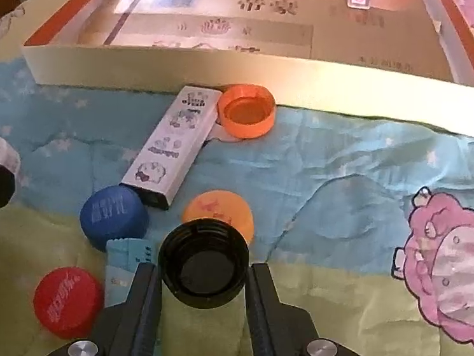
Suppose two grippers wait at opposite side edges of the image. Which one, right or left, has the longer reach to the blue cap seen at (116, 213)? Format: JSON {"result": "right"}
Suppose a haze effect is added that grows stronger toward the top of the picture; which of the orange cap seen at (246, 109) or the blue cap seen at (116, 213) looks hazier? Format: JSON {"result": "the orange cap"}
